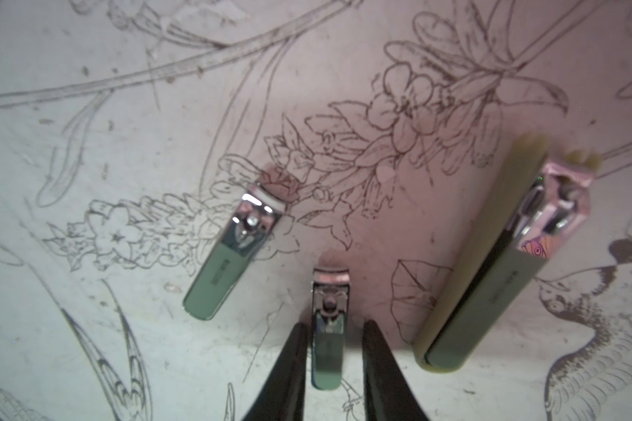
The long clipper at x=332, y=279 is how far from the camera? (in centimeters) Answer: 8.2 cm
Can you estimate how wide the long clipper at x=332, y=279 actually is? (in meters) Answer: 0.012 m
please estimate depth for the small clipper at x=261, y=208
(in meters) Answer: 0.071 m
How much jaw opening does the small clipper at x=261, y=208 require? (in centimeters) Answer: 1.1 cm
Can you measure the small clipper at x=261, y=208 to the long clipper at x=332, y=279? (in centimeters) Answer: 3.2 cm
